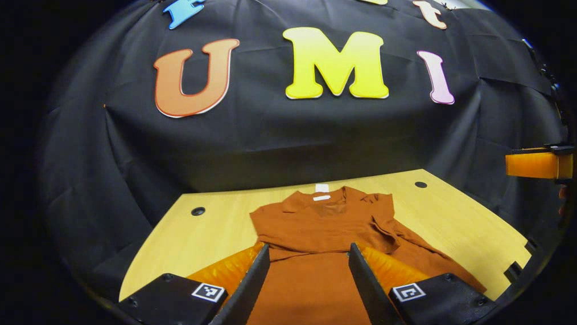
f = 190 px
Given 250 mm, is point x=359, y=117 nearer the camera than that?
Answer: no
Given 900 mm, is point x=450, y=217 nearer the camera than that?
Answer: yes
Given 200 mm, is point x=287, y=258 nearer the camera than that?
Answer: no
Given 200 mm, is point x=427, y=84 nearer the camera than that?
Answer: no
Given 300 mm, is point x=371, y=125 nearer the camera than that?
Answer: no
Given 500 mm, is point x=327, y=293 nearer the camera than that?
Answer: yes
